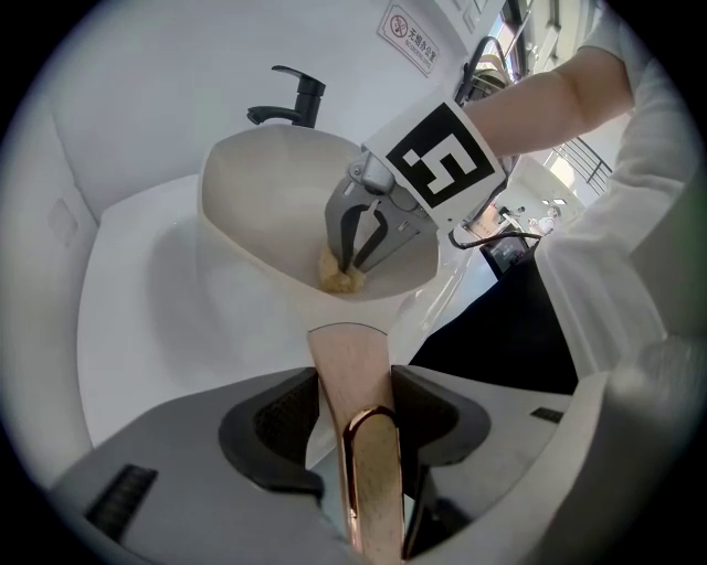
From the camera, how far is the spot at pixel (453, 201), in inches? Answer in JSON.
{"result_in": 3.9}
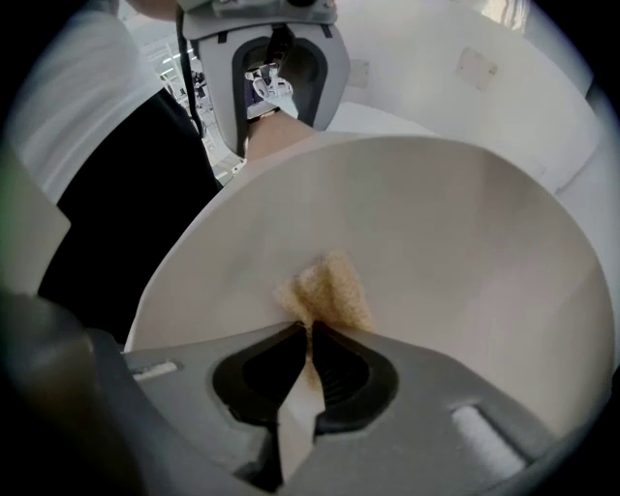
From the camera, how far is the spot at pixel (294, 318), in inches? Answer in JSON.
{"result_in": 4.3}
